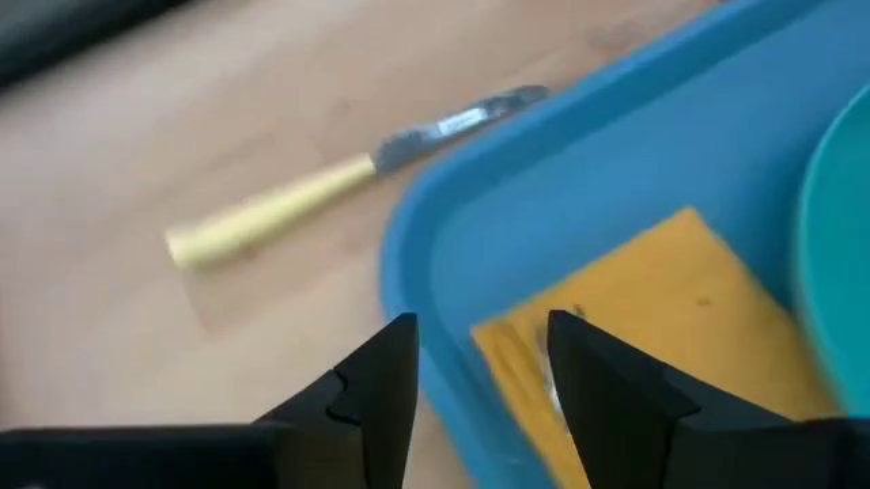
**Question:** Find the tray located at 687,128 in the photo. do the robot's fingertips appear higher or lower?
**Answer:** In the photo, the robot's fingertips appear lower than the tray located at 687,128.

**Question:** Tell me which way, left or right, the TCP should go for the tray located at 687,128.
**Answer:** That's right.

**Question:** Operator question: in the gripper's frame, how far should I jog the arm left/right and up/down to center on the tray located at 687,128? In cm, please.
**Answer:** The alignment correction needed for the tray located at 687,128 in the gripper's frame is 11.9 cm to the right and 3.7 cm up.

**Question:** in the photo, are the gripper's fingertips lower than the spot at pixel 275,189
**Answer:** Yes.

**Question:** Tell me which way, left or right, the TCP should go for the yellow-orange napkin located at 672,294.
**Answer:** That's right.

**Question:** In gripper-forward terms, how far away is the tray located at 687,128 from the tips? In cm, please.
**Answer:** About 13.9 cm, forward only.

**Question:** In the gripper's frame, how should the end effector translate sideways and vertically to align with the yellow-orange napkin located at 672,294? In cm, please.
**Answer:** Go 9.1 cm to the right and 2.8 cm down.

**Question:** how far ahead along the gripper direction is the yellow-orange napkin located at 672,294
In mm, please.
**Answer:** About 76 mm, forward only.

